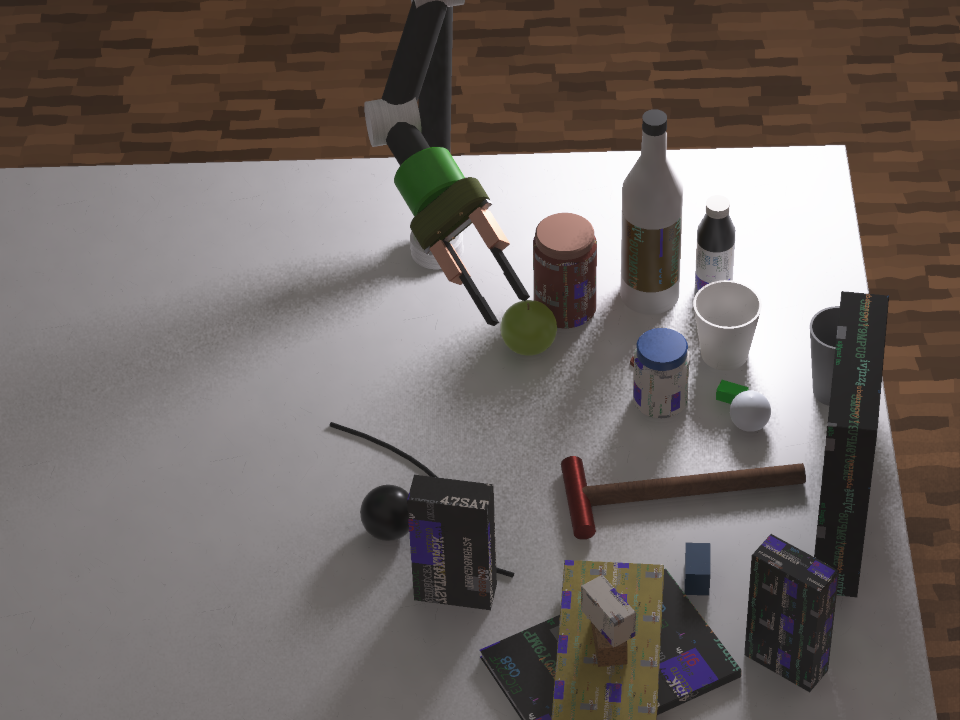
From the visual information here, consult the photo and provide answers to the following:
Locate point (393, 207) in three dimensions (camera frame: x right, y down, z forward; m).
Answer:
(-0.116, -0.204, 3.557)

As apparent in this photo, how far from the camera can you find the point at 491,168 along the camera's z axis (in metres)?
3.61

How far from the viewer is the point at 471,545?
2999 millimetres

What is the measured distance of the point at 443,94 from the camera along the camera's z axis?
3.21 meters

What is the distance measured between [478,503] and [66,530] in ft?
1.78

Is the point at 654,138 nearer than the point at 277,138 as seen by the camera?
Yes

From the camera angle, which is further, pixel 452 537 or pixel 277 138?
pixel 277 138

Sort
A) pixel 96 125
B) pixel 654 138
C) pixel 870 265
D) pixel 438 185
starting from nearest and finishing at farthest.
pixel 438 185, pixel 654 138, pixel 870 265, pixel 96 125

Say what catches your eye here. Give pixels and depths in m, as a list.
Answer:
- block (729, 391): 3.281 m
- jar (566, 268): 3.306 m

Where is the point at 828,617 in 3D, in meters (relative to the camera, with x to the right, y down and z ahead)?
(0.383, 0.283, 2.918)

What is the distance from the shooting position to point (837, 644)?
3032 mm

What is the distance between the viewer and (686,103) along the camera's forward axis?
15.667ft

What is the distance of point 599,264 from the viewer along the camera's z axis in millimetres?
3471

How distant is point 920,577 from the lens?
13.153 ft

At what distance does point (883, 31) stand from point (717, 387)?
176.9cm

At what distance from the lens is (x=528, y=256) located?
348.5 cm

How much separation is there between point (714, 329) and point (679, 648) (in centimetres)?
44.9

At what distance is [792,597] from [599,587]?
0.21 meters
